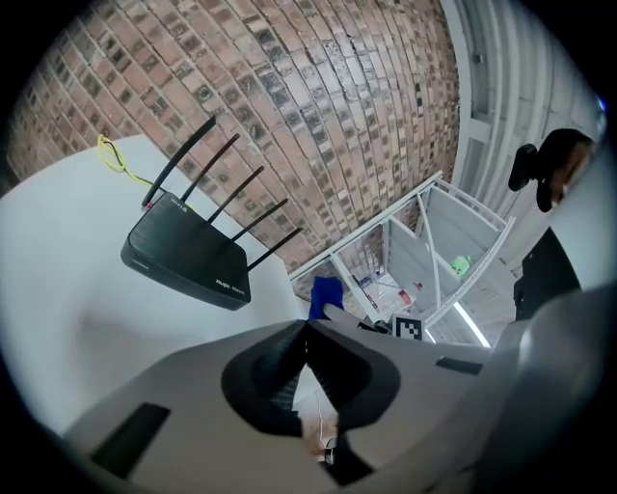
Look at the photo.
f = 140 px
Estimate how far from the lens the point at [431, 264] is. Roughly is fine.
About 690mm
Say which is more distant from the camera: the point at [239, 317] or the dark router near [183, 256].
The point at [239, 317]
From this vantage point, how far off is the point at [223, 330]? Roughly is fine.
About 240mm
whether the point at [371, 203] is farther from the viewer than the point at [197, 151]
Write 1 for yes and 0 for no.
1
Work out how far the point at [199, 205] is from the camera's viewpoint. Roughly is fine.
About 397mm
